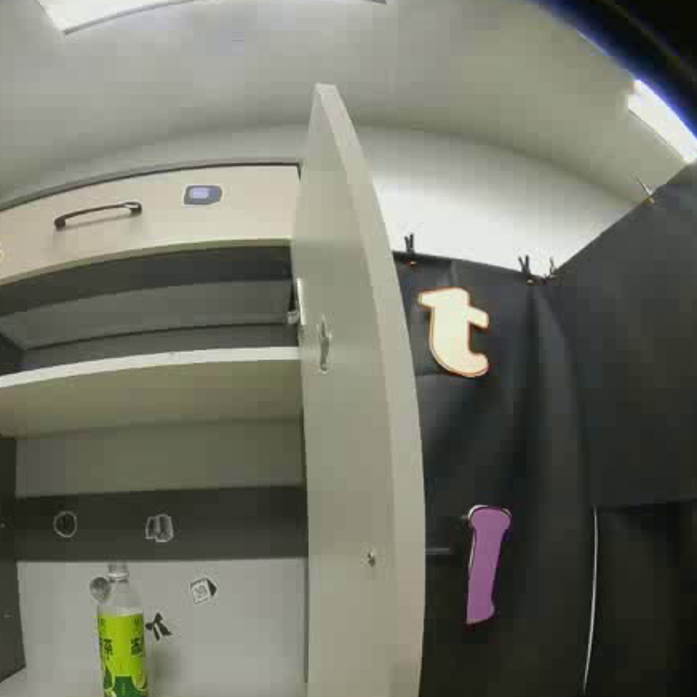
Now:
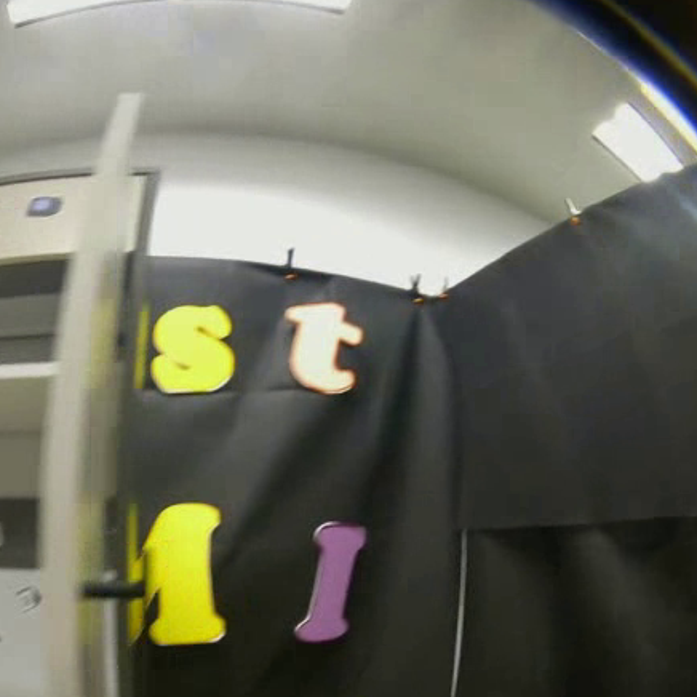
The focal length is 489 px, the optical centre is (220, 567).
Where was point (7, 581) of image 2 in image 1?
[179, 573]
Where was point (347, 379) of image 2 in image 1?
[482, 362]
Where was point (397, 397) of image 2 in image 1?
[526, 378]
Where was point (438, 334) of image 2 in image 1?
[554, 315]
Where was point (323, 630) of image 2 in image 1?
[476, 614]
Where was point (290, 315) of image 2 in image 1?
[422, 301]
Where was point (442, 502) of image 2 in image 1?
[572, 484]
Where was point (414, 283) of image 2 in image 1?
[524, 265]
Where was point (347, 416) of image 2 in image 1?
[486, 399]
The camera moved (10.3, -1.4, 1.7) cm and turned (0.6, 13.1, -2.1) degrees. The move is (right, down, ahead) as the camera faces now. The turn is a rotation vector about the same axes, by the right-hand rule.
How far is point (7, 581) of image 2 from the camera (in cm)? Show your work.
Same point in image 1: (179, 573)
Lens distortion: too large to triangulate
Depth ≈ 73.0 cm
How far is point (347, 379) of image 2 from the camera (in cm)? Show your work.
Same point in image 1: (482, 362)
Lens distortion: too large to triangulate
Depth ≈ 104.2 cm
